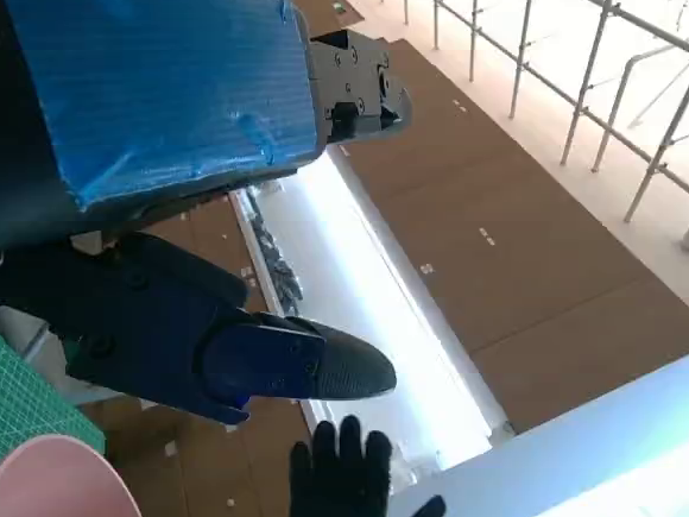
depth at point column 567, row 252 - 7.0ft
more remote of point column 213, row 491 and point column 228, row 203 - point column 228, row 203
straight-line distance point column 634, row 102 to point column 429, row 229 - 4.9ft
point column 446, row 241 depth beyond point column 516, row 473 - 4.4ft
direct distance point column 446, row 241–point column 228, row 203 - 4.3ft
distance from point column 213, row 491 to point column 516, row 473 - 4.2ft
